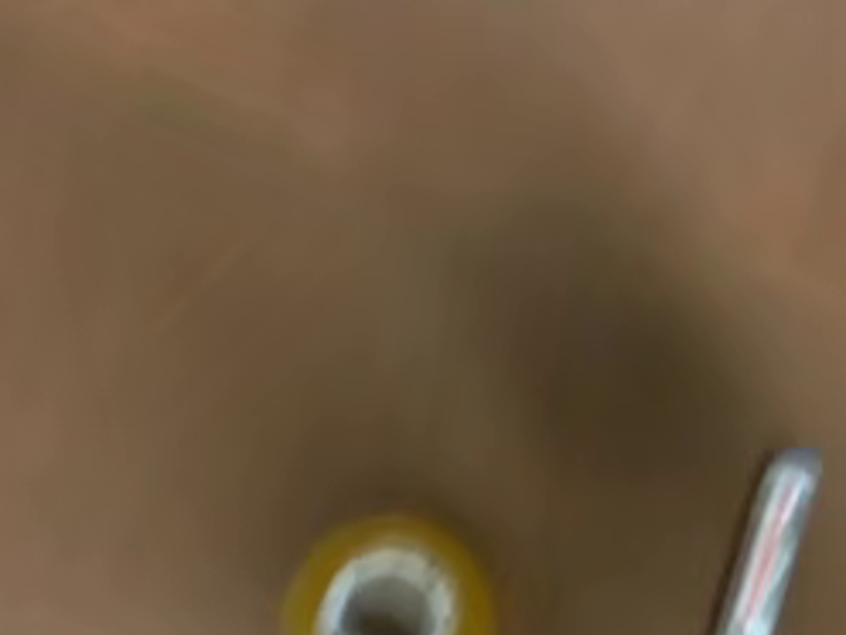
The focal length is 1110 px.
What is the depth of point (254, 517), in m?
0.318
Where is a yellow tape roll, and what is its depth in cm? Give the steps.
Position in the image: (387, 599)
Edges: (284, 624), (492, 624)
Apparent size = 492 − 284 = 208 px
Physical size ≈ 5.8 cm
Distance = focal length × physical size ÷ apparent size = 1110 × 5.8 ÷ 208 = 31.0 cm
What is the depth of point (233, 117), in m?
0.367
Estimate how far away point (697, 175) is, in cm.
39.2
